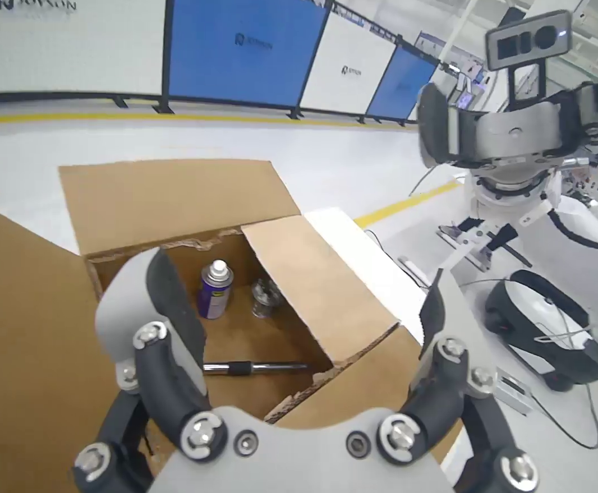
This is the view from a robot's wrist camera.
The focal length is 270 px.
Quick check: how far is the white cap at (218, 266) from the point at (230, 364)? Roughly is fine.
143 millimetres
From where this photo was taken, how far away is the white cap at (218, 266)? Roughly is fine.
373 millimetres
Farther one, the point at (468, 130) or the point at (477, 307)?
the point at (477, 307)
